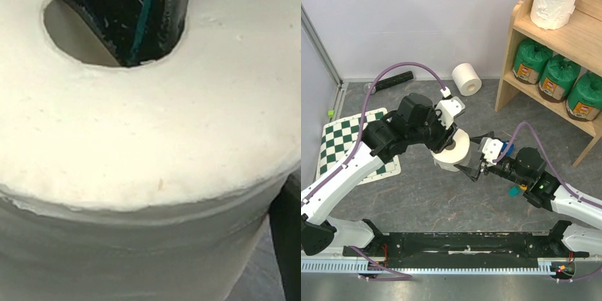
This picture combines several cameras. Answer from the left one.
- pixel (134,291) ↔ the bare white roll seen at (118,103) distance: 4.6 centimeters
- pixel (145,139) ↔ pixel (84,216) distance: 1.9 centimeters
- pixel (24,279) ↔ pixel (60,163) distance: 4.0 centimeters
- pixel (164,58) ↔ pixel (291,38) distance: 3.5 centimeters
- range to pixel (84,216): 10.5 centimeters
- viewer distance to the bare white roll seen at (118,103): 11.6 centimeters
